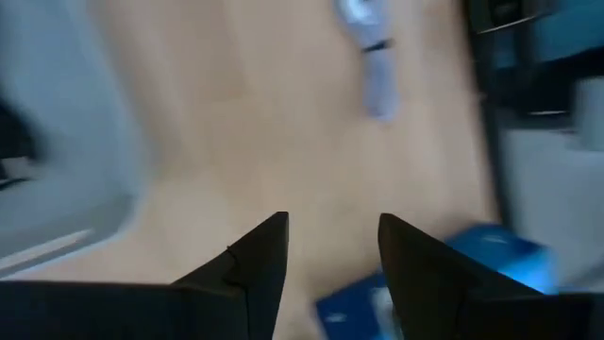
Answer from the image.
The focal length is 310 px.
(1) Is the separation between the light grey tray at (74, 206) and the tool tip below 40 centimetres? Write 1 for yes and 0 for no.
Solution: 1
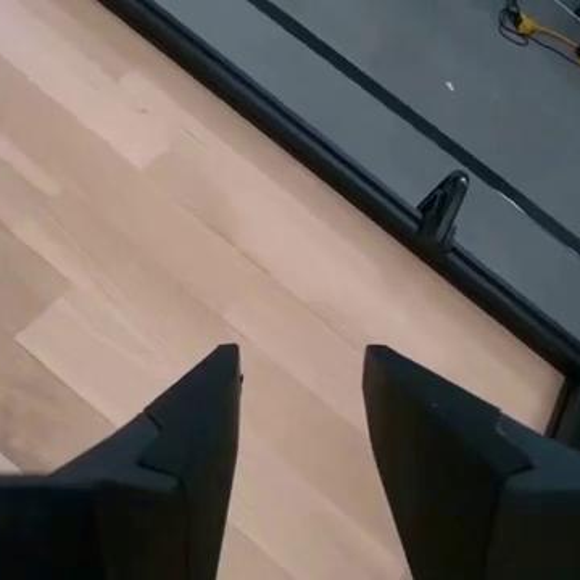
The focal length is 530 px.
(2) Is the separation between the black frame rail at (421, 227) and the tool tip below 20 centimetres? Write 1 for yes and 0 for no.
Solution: 0
